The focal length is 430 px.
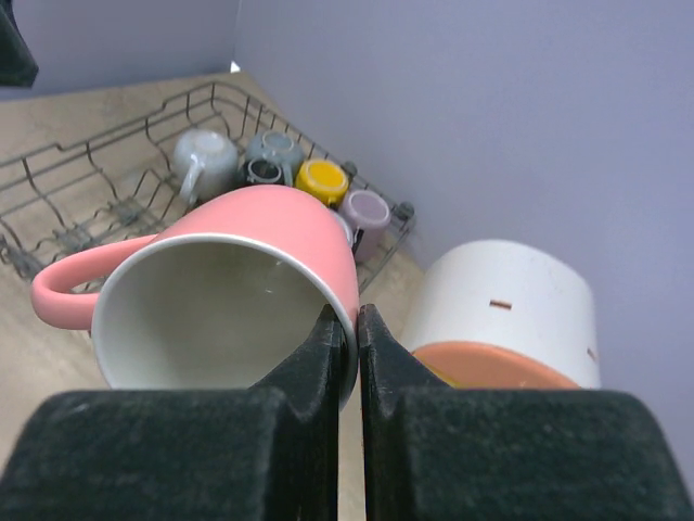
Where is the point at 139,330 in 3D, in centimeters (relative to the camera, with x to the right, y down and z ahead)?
(-7.3, 2.2, 14.3)

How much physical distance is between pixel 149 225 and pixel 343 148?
0.370 meters

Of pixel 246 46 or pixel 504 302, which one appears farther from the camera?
pixel 246 46

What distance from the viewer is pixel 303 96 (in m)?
0.828

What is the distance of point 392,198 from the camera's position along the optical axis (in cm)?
76.3

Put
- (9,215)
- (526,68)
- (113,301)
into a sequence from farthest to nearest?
(9,215)
(526,68)
(113,301)

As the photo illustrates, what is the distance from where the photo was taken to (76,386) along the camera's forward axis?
48.6 cm

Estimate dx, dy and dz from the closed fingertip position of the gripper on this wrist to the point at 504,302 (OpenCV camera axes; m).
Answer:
(0.161, 0.022, 0.301)

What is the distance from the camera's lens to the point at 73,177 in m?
0.635

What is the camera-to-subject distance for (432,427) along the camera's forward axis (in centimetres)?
3.3

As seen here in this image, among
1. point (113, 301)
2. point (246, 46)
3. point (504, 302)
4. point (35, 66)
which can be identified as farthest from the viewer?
point (246, 46)

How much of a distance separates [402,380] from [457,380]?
0.398 meters

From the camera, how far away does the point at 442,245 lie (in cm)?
72.2

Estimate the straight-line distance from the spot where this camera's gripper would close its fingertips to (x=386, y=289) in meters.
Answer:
0.577

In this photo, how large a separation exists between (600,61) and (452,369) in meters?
0.376

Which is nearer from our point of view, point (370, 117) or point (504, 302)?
point (504, 302)

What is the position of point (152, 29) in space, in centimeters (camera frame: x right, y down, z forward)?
(-37.2, -43.5, 77.5)

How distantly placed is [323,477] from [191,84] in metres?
0.938

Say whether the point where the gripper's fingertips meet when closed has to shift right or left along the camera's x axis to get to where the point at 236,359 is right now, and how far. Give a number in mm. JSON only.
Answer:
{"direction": "left", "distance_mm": 47}

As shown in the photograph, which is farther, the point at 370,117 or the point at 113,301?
the point at 370,117

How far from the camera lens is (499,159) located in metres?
0.595

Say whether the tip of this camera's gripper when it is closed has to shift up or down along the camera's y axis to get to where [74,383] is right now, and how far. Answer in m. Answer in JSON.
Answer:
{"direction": "down", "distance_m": 0.120}

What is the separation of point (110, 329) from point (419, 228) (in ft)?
2.128

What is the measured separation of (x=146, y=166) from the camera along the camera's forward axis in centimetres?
69.4

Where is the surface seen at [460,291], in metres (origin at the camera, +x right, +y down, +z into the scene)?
(0.120, 0.029, 0.483)

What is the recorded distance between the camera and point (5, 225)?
0.554 meters

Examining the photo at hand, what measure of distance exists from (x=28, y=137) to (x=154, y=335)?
27.37 inches
